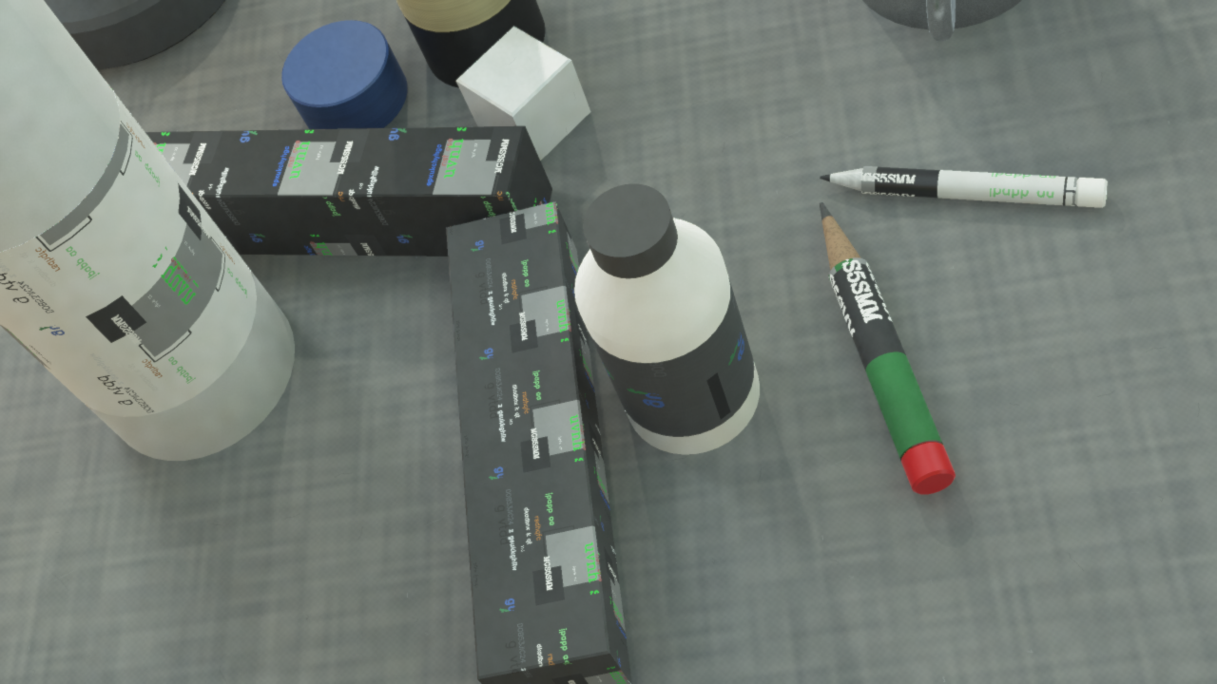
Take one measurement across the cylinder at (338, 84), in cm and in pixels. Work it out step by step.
Real size ≈ 5.1 cm
Edges: (296, 107), (394, 55)
Size in the image = √((394 - 296)² + (107 - 55)²) = 111 px
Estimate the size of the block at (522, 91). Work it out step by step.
Real size ≈ 5.1 cm
Edges: (485, 53), (565, 135)
Size in the image = √((565 - 485)² + (135 - 53)²) = 115 px
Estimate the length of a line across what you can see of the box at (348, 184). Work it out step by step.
Real size ≈ 5.7 cm
Edges: (348, 129), (350, 255)
Size in the image = √((350 - 348)² + (255 - 129)²) = 126 px
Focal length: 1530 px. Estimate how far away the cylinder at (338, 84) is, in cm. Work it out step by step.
Distance from the camera = focal length · real size / size in the image = 1530 · 5.1 / 111 = 70.3 cm
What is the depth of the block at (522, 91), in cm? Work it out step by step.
Distance from the camera = focal length · real size / size in the image = 1530 · 5.1 / 115 = 67.9 cm
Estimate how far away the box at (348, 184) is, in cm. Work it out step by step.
Distance from the camera = focal length · real size / size in the image = 1530 · 5.7 / 126 = 69.2 cm
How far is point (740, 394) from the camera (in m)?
0.578
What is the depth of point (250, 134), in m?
0.676
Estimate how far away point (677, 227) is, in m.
0.525
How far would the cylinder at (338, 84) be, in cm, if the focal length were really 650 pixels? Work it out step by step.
Distance from the camera = focal length · real size / size in the image = 650 · 5.1 / 111 = 29.9 cm
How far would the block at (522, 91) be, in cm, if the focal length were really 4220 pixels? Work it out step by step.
Distance from the camera = focal length · real size / size in the image = 4220 · 5.1 / 115 = 187.1 cm
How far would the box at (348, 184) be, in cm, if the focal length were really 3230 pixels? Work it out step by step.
Distance from the camera = focal length · real size / size in the image = 3230 · 5.7 / 126 = 146.1 cm
